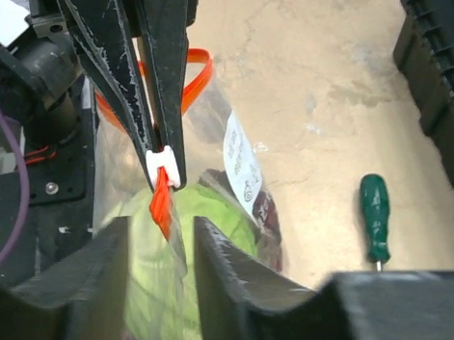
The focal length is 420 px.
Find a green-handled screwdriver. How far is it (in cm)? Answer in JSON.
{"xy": [376, 217], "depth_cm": 39.5}
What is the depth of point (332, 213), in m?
0.42
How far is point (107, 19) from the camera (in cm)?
14.0
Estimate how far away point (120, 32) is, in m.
0.14
